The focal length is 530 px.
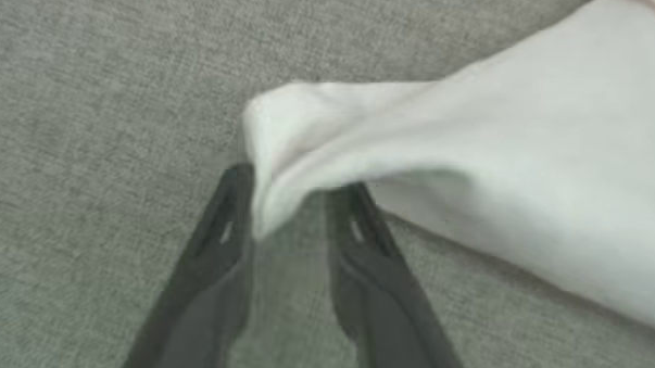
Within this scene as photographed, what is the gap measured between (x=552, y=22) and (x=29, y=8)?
12.3 centimetres

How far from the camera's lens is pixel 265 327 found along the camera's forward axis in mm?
115

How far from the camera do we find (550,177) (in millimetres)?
98

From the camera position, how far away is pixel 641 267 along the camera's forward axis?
10.1cm

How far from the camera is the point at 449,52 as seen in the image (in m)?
0.124

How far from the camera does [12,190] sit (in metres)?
0.111

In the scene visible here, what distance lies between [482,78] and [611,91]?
2.5 cm

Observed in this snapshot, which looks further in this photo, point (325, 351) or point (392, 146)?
point (325, 351)

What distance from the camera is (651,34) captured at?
0.113 m

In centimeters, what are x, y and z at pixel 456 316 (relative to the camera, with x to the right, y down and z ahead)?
(2.7, 2.8, 11.9)

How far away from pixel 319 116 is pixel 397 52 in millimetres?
30

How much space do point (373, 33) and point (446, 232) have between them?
48 mm

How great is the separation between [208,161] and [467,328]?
6.7 cm

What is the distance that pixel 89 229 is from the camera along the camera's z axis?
0.112 meters

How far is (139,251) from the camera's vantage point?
113 millimetres

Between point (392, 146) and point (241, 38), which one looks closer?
point (392, 146)

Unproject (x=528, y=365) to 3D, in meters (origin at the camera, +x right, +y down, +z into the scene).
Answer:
(0.042, 0.038, 0.120)

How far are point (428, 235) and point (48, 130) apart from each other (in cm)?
8.8

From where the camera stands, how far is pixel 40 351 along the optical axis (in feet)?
0.360

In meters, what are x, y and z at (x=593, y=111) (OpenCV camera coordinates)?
(0.051, -0.014, 0.106)
